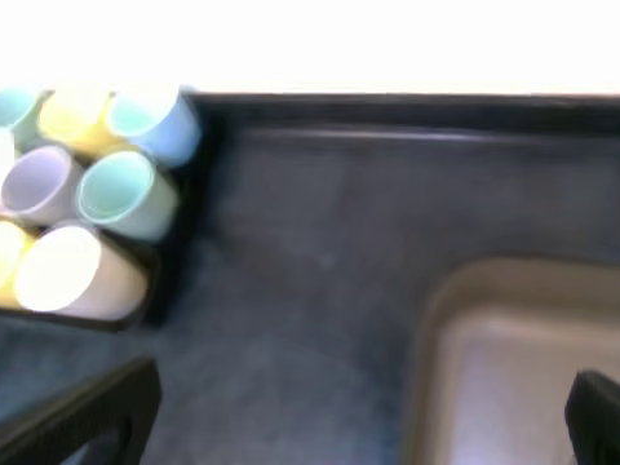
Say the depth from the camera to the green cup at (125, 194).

424 millimetres, roughly.

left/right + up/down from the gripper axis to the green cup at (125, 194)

To line the gripper up with the green cup at (125, 194) in its own frame, it should move 246 millimetres left and 90 millimetres down.

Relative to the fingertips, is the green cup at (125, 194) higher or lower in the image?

The green cup at (125, 194) is higher in the image.

